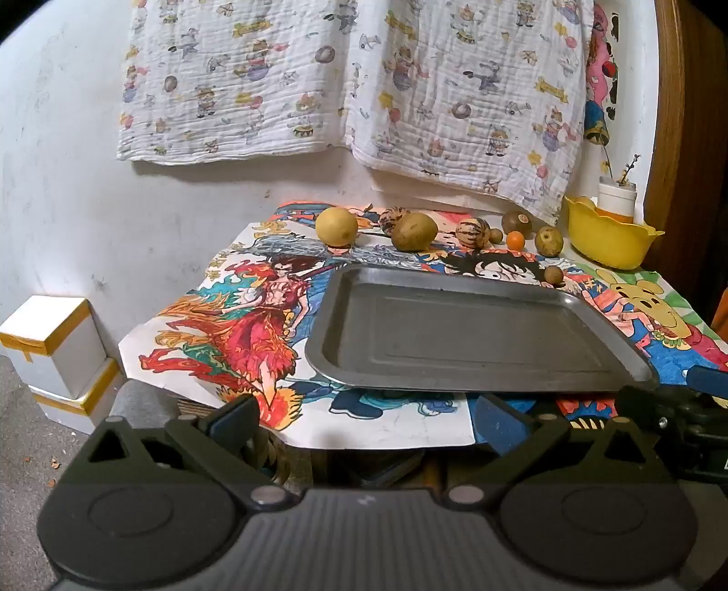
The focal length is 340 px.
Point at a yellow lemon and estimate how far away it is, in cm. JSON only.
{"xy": [336, 225], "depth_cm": 44.1}
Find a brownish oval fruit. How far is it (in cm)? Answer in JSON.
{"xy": [414, 232], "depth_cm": 44.9}
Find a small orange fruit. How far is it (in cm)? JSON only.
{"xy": [515, 240], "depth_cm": 52.1}
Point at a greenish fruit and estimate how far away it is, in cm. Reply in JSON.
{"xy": [549, 240], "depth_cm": 49.8}
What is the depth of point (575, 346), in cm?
28.8
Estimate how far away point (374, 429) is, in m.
0.197
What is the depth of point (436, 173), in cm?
57.2
